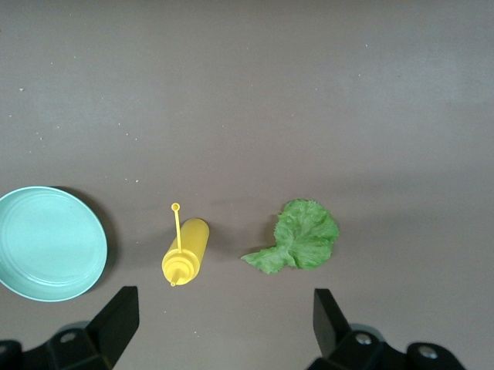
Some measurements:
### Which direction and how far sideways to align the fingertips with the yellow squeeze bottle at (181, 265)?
Left: 7.0 cm

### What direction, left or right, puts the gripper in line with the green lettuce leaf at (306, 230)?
Right

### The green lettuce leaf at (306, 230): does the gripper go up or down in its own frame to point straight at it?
Down

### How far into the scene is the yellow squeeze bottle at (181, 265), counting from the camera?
About 36.4 cm

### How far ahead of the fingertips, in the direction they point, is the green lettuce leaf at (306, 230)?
About 34.0 cm

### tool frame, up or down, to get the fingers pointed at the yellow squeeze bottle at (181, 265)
Down

